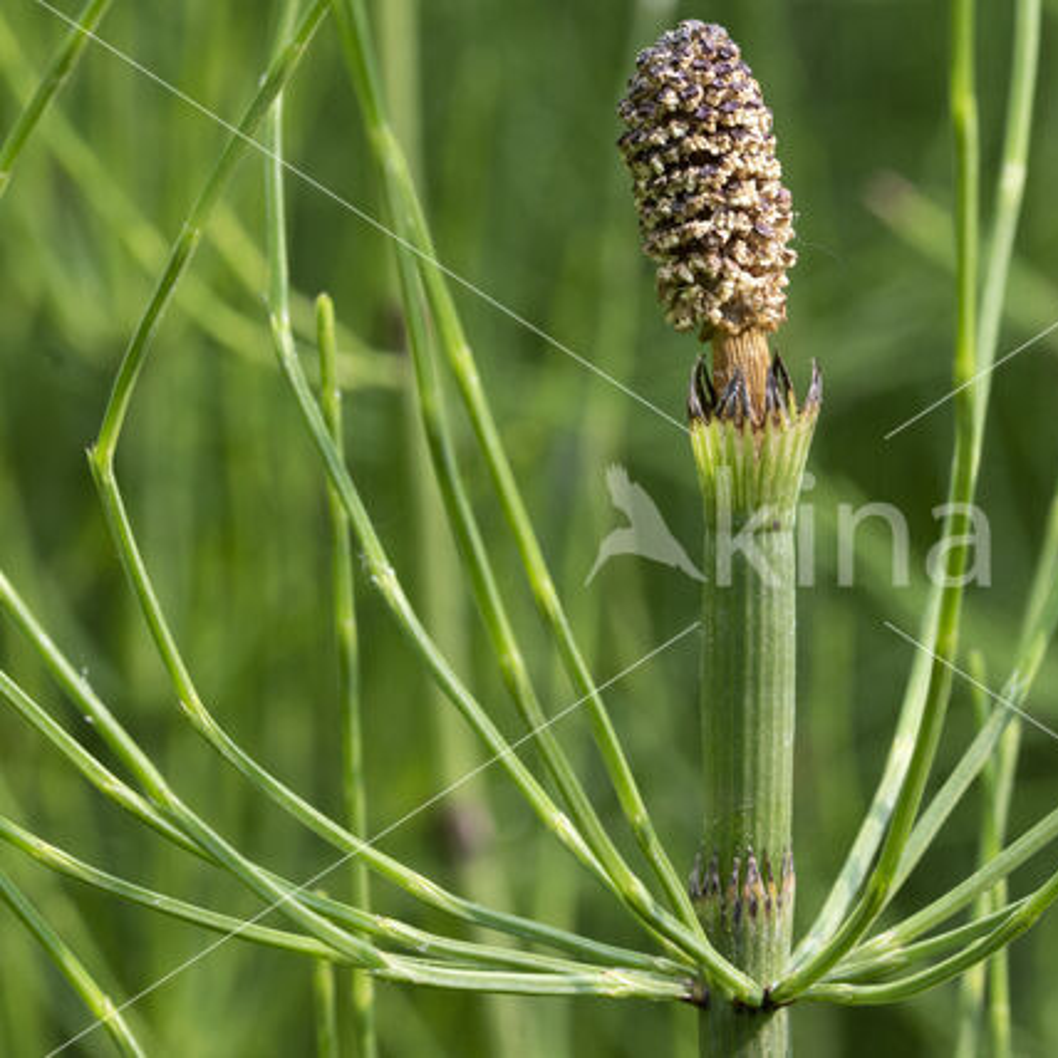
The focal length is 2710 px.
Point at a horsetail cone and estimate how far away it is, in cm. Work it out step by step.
Position in the image: (712, 199)
Edges: (677, 26), (756, 417)
Apparent size = sqrt((756 - 677)^2 + (417 - 26)^2) = 399 px
Actual size: about 2.2 cm
Depth = focal length * actual size / apparent size = 2710 * 2.2 / 399 = 14.9 cm
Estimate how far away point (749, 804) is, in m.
0.156
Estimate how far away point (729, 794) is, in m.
0.156
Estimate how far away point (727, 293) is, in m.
0.149
